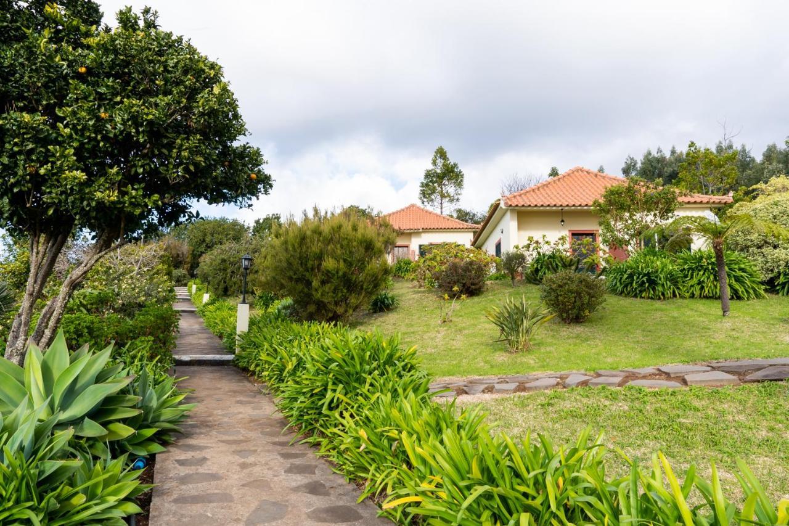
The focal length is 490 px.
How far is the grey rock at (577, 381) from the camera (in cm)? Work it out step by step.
Edges: (564, 382), (591, 377)
Actual span: about 35.7 cm
Apparent span = sqrt((591 - 564)^2 + (382 - 377)^2) = 27 px
Depth = focal length * actual span / apparent span = 490 * 35.7 / 27 = 647.9 cm
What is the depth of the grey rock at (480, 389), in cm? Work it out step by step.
Edges: (463, 387), (494, 385)
Actual span: about 39.7 cm
Apparent span = sqrt((494 - 463)^2 + (387 - 385)^2) = 31 px
Depth = focal length * actual span / apparent span = 490 * 39.7 / 31 = 627.5 cm
